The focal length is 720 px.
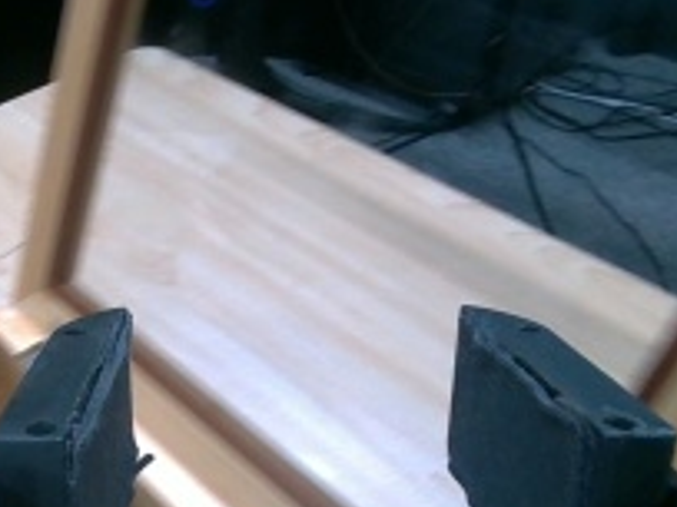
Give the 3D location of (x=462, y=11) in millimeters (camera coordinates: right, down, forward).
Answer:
(248, -497, 1588)

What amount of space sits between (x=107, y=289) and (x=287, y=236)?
183 mm

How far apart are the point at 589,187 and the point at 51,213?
156.0 cm

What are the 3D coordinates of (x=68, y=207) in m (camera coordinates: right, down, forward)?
(-0.098, -0.017, 0.252)

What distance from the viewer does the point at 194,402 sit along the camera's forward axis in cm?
22.8

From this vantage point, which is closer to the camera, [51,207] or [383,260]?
[51,207]

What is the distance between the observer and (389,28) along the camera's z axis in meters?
1.61

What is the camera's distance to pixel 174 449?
0.743 feet

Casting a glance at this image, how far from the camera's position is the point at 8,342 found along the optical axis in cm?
25.8

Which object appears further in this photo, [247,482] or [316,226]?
[316,226]

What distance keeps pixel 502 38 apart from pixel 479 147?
251mm

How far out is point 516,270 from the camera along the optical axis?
1.397ft

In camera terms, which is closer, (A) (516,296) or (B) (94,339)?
(B) (94,339)

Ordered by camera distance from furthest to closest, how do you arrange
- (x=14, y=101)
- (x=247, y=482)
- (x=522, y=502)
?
(x=14, y=101) > (x=247, y=482) > (x=522, y=502)

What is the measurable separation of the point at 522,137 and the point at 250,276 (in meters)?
1.52

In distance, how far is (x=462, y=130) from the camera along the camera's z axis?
181.3cm

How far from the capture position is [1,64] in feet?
4.30

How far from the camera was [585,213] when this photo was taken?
5.244 ft

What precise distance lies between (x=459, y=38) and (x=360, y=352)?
1.37 meters

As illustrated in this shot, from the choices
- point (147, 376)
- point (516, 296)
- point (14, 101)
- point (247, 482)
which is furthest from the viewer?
point (14, 101)

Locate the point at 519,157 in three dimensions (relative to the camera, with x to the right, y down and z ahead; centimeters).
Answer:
(40.3, -21.5, 175.0)

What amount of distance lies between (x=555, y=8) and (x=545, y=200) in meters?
0.47

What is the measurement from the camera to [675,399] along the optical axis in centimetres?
14.8
